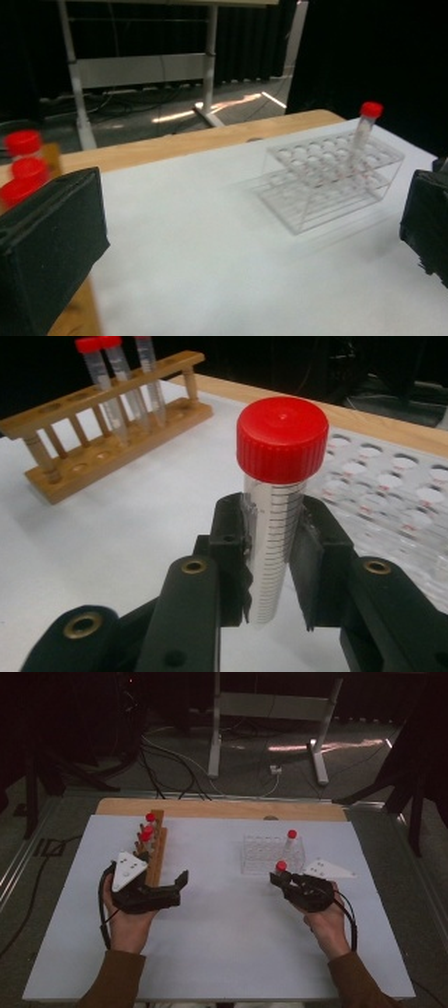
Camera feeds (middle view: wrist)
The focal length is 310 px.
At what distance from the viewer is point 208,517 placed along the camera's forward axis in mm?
283

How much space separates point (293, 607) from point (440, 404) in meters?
1.94

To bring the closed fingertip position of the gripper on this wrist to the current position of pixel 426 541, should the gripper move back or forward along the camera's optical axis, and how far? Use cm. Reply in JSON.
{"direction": "forward", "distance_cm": 4.0}

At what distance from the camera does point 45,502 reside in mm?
331

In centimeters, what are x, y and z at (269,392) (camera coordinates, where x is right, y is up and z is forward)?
(8.0, 19.6, 53.0)

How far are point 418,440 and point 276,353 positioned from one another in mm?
1238

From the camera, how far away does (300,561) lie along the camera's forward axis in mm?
84

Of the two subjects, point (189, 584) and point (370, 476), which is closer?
point (189, 584)

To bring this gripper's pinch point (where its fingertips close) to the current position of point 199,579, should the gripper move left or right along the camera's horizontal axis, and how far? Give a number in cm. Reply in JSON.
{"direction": "left", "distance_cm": 1.9}

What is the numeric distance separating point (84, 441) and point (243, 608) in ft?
1.17

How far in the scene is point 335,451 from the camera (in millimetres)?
215

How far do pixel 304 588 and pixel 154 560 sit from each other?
0.19 m

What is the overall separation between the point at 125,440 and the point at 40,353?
0.76 metres

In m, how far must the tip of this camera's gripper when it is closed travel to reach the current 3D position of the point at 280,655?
0.11

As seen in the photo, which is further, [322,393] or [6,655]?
[322,393]

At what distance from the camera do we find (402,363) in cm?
142.4

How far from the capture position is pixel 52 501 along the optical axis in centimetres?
32.4

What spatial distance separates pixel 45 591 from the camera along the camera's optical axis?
24.3 centimetres

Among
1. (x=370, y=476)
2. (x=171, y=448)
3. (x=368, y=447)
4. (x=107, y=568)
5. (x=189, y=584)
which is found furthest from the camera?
(x=171, y=448)

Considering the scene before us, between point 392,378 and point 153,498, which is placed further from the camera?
point 392,378

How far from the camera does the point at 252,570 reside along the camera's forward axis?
8.7 centimetres

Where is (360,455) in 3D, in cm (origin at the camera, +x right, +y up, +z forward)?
(9.6, 3.4, 20.9)

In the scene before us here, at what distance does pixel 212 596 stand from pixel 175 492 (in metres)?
0.26

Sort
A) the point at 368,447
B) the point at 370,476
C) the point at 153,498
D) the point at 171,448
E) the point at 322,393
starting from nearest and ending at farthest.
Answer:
the point at 370,476 < the point at 368,447 < the point at 153,498 < the point at 171,448 < the point at 322,393

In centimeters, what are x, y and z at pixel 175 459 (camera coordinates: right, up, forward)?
(-5.7, 5.2, 36.3)

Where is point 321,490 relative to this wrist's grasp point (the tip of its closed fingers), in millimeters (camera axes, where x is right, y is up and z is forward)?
(48, 15, 78)

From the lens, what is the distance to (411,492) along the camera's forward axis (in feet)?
0.58
